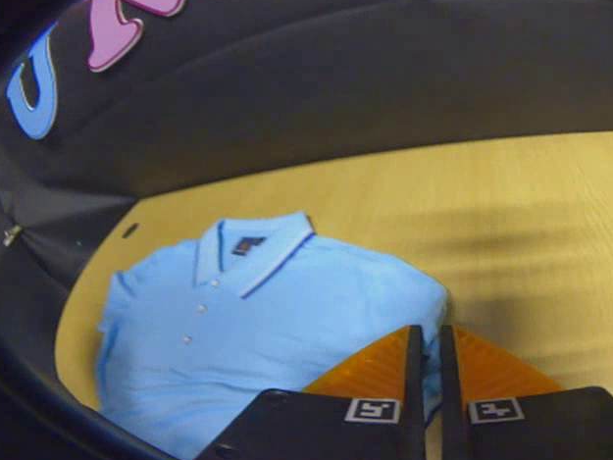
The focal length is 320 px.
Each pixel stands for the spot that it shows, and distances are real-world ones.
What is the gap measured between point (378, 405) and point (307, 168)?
42.7 centimetres

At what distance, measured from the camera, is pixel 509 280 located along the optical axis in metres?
0.195

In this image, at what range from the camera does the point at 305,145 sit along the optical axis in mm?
426

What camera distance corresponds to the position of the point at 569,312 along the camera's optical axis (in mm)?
151

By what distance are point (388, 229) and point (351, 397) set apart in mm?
232

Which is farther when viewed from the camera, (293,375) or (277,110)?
(277,110)

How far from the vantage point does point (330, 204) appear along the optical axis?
374mm

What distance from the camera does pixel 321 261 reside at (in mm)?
298

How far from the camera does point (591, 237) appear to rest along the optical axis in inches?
6.83

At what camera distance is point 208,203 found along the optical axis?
21.23 inches

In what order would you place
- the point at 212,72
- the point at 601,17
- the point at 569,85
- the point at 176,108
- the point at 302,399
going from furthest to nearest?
the point at 176,108 → the point at 212,72 → the point at 569,85 → the point at 601,17 → the point at 302,399

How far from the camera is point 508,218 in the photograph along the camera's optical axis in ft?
0.769

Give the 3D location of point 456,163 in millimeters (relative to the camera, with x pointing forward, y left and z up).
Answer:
(322, -170, 88)

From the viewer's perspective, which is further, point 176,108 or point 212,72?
point 176,108

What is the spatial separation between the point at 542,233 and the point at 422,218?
117mm

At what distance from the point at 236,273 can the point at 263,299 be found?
6.0 cm

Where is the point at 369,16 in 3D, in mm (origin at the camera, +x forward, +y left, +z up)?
(219, -35, 216)

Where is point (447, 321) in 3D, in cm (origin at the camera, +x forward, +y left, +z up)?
(20.1, -9.6, -7.7)

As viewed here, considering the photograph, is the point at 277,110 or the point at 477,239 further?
the point at 277,110

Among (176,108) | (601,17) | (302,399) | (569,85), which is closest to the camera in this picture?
(302,399)

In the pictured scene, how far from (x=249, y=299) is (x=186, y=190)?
1.378 feet

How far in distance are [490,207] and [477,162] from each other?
0.087 meters

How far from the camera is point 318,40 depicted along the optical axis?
0.843 feet
